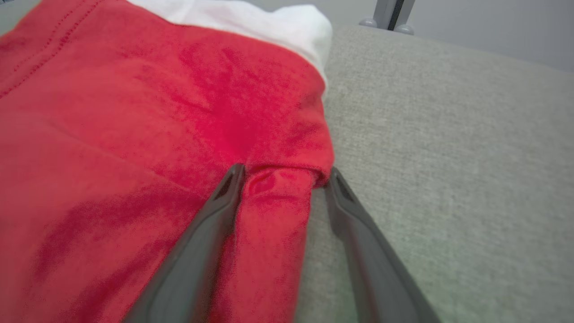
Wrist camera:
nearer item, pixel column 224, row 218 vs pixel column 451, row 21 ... Pixel column 224, row 218.
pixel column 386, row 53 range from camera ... 168 mm.
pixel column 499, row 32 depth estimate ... 366 mm.
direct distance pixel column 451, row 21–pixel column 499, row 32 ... 81 mm.
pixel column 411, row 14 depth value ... 405 mm.
